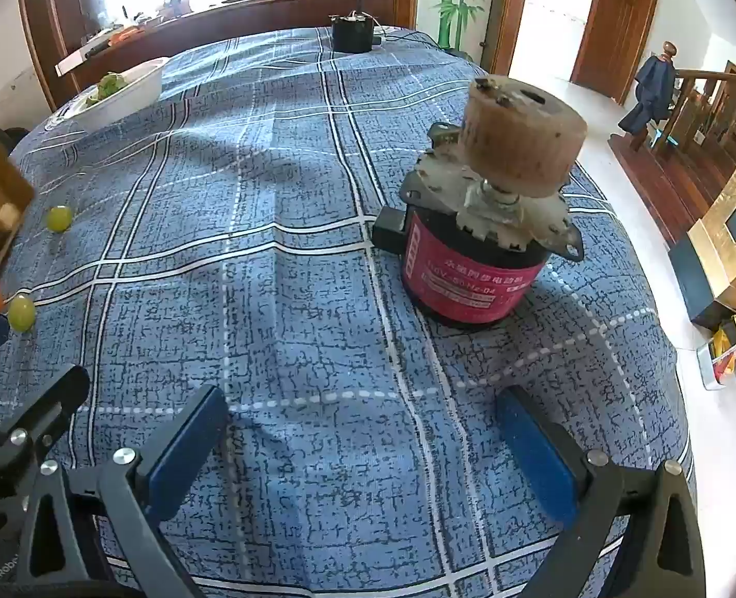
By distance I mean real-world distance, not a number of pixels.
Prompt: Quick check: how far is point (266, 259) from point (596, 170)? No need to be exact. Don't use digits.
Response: two hundred thirty-seven centimetres

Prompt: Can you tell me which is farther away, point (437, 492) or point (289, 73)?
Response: point (289, 73)

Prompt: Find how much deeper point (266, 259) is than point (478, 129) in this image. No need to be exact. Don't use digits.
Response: eight centimetres

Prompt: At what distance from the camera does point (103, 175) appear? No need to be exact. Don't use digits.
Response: nineteen centimetres

